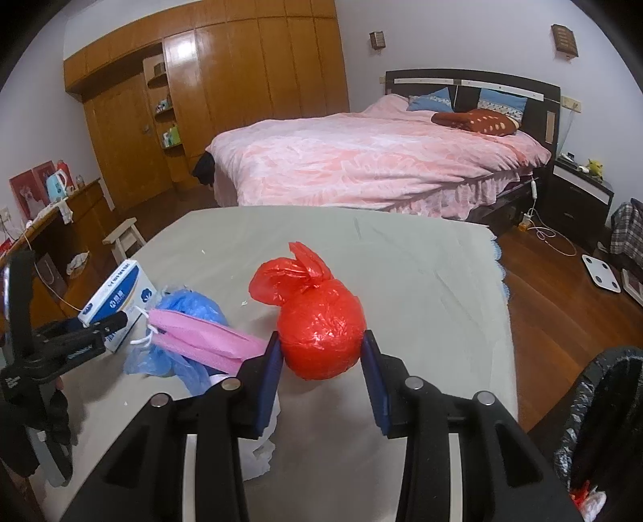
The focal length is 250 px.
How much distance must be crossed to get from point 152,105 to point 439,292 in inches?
138.06

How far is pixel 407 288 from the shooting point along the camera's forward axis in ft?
0.74

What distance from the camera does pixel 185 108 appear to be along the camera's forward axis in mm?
2036

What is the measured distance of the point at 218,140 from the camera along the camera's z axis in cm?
131.1

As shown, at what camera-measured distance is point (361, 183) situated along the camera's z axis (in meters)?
0.56

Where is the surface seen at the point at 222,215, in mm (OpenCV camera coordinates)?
(-186, -109, 425)

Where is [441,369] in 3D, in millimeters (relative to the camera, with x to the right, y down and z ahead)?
(88, 71, 158)

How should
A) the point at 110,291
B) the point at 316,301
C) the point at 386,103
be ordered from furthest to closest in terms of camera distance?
the point at 386,103
the point at 110,291
the point at 316,301

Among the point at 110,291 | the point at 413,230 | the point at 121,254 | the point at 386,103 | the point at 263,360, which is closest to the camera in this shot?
the point at 263,360

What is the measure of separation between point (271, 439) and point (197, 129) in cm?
313.6

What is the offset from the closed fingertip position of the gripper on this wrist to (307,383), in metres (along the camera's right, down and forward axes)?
(-0.011, 0.043, 0.038)

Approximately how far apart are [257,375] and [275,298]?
0.203ft

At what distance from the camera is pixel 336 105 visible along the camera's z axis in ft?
9.60

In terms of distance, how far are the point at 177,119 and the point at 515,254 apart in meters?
3.32

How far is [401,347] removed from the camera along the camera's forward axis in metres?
0.18

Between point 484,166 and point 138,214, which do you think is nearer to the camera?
point 484,166

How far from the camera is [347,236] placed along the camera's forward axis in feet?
1.01

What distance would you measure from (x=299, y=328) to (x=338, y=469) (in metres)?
0.10

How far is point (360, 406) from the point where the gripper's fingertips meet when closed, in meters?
0.06

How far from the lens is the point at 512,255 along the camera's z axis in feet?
3.18

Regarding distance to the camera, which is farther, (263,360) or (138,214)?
(138,214)

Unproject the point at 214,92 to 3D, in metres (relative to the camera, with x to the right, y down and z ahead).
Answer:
(-1.251, -2.118, 2.091)

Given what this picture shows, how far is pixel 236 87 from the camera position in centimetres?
219.3

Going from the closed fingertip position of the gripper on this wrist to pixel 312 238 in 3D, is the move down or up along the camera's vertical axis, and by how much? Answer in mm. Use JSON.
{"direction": "up", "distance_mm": 82}

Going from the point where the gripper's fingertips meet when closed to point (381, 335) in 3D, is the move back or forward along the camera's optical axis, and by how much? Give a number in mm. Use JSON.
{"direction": "forward", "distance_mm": 62}

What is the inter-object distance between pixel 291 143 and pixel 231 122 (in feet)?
8.27

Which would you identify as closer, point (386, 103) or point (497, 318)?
point (497, 318)
